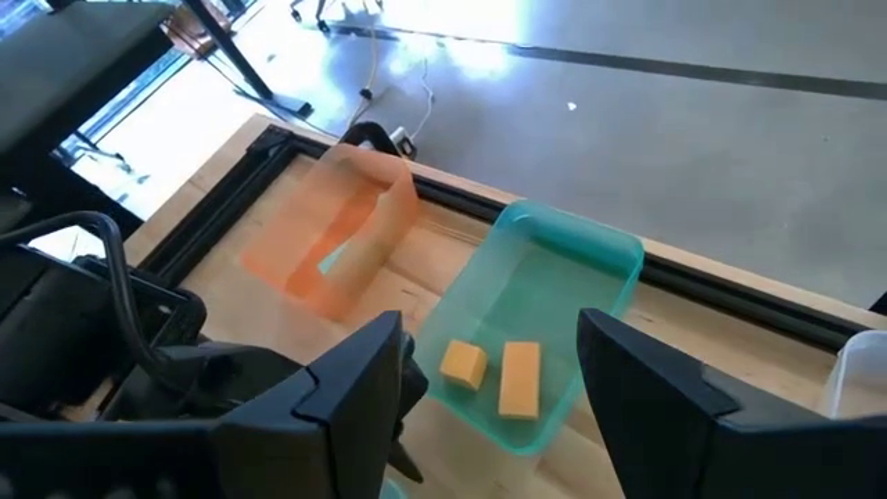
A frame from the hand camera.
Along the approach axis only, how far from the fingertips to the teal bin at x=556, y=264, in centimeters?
30.7 cm
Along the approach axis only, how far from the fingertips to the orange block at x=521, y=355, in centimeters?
23.3 cm
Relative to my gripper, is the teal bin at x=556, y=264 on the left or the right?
Right
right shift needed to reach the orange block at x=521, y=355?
Yes
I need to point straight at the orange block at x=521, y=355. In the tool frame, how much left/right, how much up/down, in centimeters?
Right by 4.8 cm, down by 16.3 cm
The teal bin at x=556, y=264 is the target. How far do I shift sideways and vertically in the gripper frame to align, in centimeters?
Right by 8.9 cm, down by 10.9 cm
